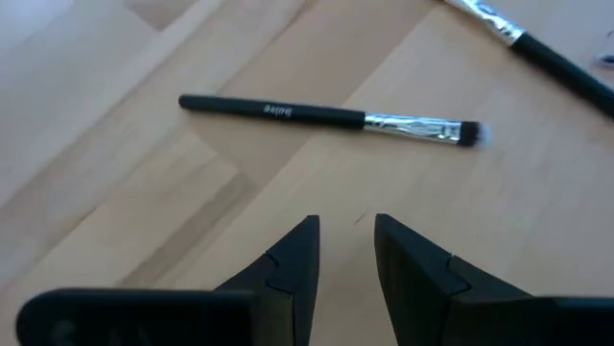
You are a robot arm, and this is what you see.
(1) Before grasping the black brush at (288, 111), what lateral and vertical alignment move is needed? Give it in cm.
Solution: 1.9 centimetres to the left and 3.6 centimetres up
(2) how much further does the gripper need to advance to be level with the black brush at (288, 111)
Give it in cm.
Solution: 3.8 centimetres
